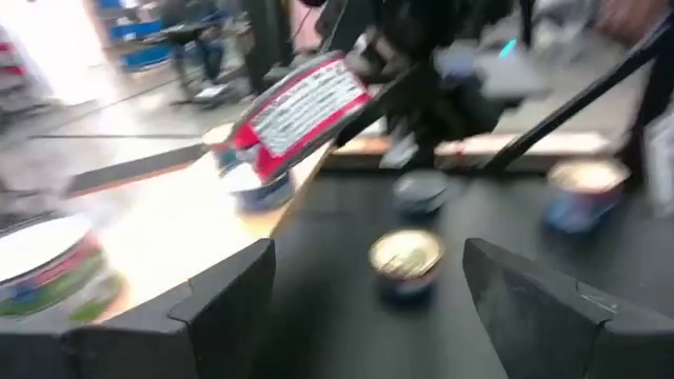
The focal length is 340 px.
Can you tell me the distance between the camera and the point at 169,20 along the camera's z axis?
3.929 m

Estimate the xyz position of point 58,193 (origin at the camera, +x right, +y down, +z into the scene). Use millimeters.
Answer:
(-2216, 5, 2651)

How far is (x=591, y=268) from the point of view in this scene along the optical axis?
43.6 centimetres

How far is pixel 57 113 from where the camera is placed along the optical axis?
4288 millimetres

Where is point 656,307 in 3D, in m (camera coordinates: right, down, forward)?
(0.355, 0.129, 0.378)

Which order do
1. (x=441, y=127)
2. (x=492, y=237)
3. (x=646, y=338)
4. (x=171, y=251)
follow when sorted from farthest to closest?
1. (x=492, y=237)
2. (x=171, y=251)
3. (x=441, y=127)
4. (x=646, y=338)

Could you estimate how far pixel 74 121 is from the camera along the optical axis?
4.146 metres

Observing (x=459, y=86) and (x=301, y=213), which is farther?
(x=301, y=213)

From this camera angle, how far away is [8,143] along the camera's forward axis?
3702 mm

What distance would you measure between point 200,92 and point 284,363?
4423 mm

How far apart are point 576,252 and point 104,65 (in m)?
6.117

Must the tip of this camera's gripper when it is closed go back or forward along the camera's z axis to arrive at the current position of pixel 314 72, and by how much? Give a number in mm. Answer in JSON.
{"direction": "forward", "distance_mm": 55}

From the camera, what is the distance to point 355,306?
433 mm

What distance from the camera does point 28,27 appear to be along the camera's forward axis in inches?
156.19

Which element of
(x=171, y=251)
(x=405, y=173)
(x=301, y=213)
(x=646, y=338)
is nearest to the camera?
(x=646, y=338)

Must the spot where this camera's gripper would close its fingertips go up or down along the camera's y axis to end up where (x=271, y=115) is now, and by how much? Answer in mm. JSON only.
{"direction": "up", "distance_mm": 56}

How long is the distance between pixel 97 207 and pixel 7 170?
4.967 ft

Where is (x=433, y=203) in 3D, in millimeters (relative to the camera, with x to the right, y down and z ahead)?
(158, 19, 576)

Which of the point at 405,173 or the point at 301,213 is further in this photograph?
the point at 405,173

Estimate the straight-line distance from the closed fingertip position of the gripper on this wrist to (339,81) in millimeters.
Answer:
96

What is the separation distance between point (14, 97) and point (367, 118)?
18.211ft

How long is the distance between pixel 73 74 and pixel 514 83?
5480 mm

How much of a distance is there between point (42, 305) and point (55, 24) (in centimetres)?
564.0

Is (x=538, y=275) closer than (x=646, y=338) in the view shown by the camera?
No

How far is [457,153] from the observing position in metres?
0.705

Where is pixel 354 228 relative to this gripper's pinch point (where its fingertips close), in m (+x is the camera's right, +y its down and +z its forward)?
(0.014, 0.042, 0.461)

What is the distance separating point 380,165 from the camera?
0.716m
